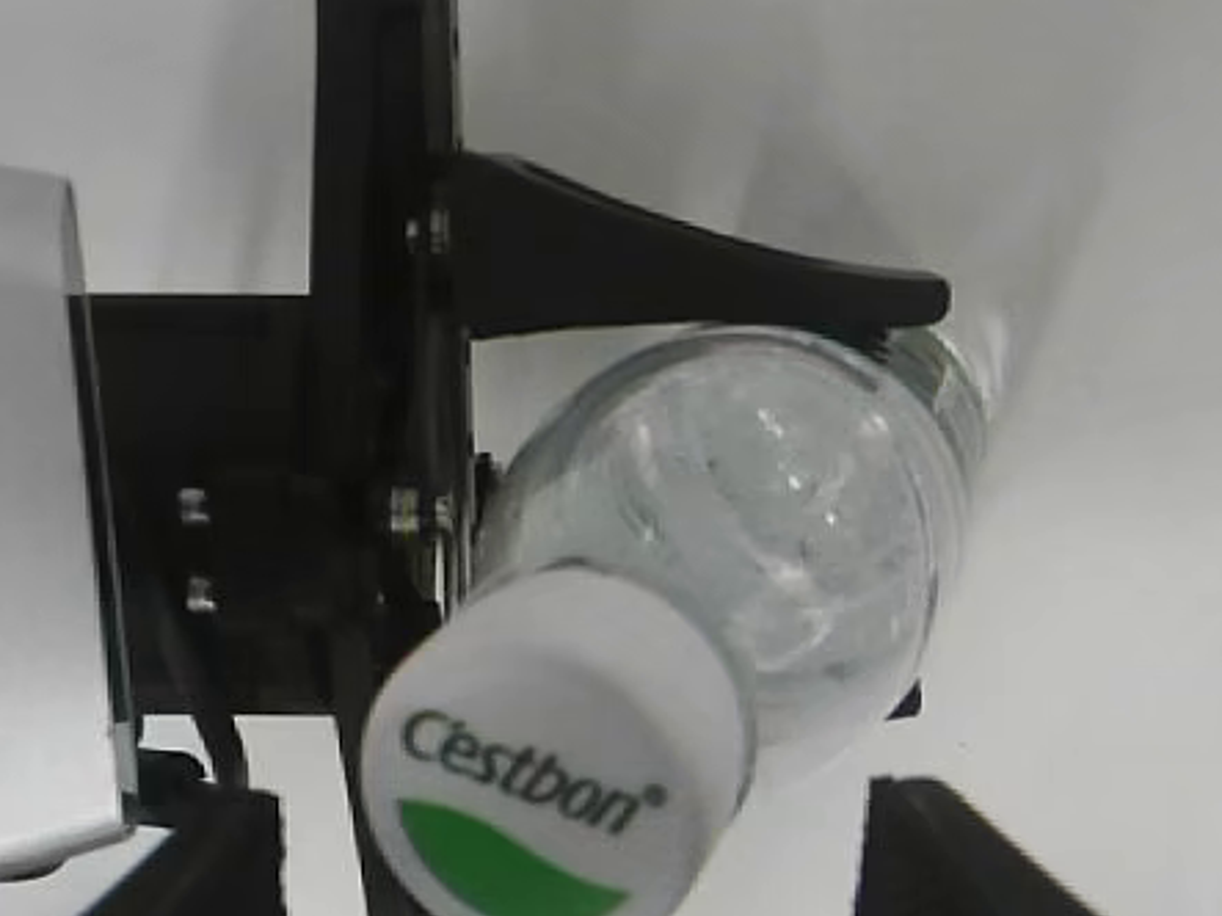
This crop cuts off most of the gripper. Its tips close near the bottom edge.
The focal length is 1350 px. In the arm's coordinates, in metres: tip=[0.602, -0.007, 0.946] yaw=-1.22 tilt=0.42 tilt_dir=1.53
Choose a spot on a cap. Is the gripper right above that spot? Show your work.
Cap: pixel (555, 779)
Where the gripper would land: (573, 886)
Gap right in the image ≈ -0.002 m
Gap up in the image ≈ 0.010 m
Image right, in the arm's axes = (cos(yaw), sin(yaw)) = (cos(-1.22), sin(-1.22)) = (0.344, -0.939)
Image up, in the arm's axes = (-sin(yaw), cos(yaw)) = (0.939, 0.344)
Move = gap right × image right + gap up × image up = -0.002 × (0.344, -0.939) + 0.010 × (0.939, 0.344) = (0.009, 0.005) m
Target = tip + move = (0.602, -0.007) + (0.009, 0.005) = (0.611, -0.002) m
Distance to move = √(0.009² + 0.005²) = 0.010 m
Lined up (within 0.02 m)? 0.010 < 0.02, so yes
